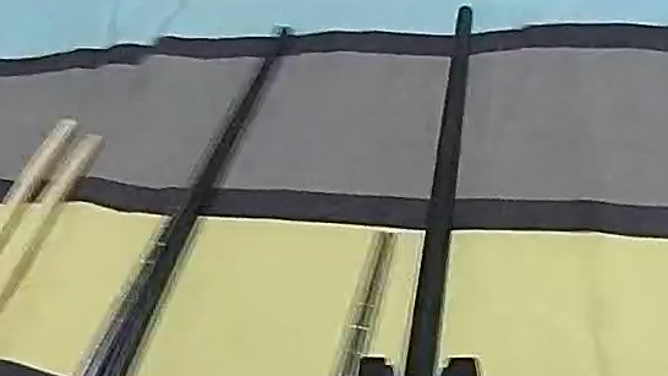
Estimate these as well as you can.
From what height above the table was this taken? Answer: 4.9 inches
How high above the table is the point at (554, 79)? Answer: 0.0 inches
